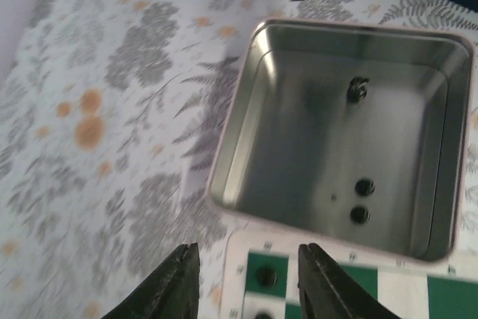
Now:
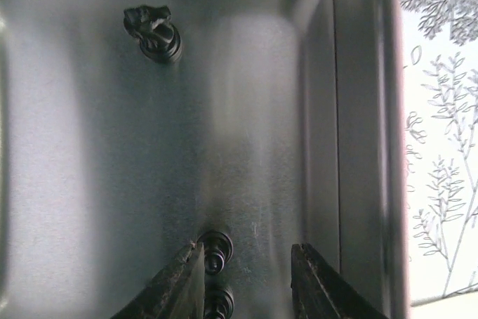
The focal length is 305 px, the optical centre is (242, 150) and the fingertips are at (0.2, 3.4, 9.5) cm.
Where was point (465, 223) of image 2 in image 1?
out of view
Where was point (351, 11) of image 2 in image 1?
[455, 92]
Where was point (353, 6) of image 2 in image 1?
[456, 88]
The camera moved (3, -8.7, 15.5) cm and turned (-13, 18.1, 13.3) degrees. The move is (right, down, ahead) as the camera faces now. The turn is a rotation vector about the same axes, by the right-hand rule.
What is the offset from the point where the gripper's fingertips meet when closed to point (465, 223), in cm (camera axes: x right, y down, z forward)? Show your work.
Match in image 1: out of view, so can't triangulate
Estimated depth ≈ 14.5 cm
Right of the camera ≈ 10.8 cm
Down from the camera ≈ 3.5 cm
Offset = (right, down, depth) − fingertips = (10.8, 3.5, 14.5) − (0.2, 3.4, 9.5) = (10.6, 0.1, 5.0) cm
Between the fingers? no
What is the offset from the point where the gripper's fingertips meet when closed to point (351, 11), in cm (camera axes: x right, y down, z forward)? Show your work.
Match in image 1: (455, 92)
Lens distortion: small, but the shift is too small to rely on once the turn is undone
Estimated depth ≈ 11.7 cm
Right of the camera = (x − centre x) × depth ÷ focal length = (351 − 242) × 11.7 ÷ 305 = 4.2 cm
Down from the camera = (y − centre y) × depth ÷ focal length = (11 − 150) × 11.7 ÷ 305 = -5.3 cm
Offset = (right, down, depth) − fingertips = (4.2, -5.3, 11.7) − (0.2, 3.4, 9.5) = (4.0, -8.7, 2.2) cm
Between the fingers? no
